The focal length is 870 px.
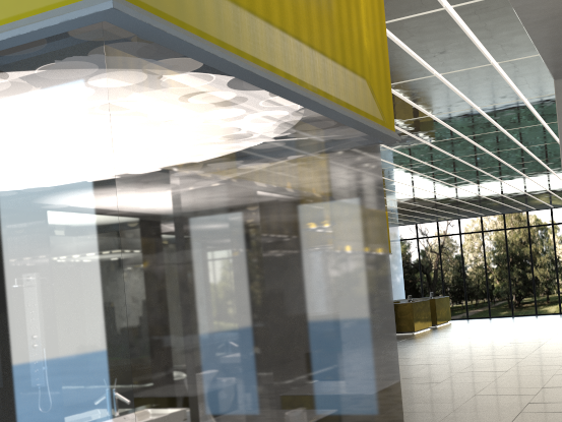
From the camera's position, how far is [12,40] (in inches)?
156

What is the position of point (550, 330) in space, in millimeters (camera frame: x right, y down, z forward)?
(10891, 5094, 38576)

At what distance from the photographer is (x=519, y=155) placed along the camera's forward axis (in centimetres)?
2691

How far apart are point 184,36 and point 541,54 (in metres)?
8.86

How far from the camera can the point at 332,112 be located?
6.62 meters

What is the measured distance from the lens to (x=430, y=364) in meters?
27.1

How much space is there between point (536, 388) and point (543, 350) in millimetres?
9944

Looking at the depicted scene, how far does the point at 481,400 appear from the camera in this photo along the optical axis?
1874 centimetres

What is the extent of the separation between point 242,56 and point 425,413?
528 inches

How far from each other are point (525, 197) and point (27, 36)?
40.7 metres

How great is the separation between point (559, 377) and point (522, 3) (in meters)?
14.0

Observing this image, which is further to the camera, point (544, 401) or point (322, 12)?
point (544, 401)

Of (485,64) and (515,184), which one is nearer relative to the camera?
(485,64)

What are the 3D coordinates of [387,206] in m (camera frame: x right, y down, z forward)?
(4.53, -0.10, 40.43)

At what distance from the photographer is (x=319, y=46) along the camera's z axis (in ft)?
21.4

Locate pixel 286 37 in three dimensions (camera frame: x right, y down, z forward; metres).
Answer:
(0.01, -1.12, 5.87)

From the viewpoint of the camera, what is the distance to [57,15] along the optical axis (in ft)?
12.6

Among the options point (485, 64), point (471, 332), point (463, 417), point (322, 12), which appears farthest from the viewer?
point (471, 332)

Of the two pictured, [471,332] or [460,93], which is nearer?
[460,93]

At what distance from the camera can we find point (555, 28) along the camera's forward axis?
36.5 feet

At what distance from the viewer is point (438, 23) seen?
482 inches

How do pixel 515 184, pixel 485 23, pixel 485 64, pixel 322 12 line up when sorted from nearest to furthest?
1. pixel 322 12
2. pixel 485 23
3. pixel 485 64
4. pixel 515 184

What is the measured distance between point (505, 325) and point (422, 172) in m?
18.3
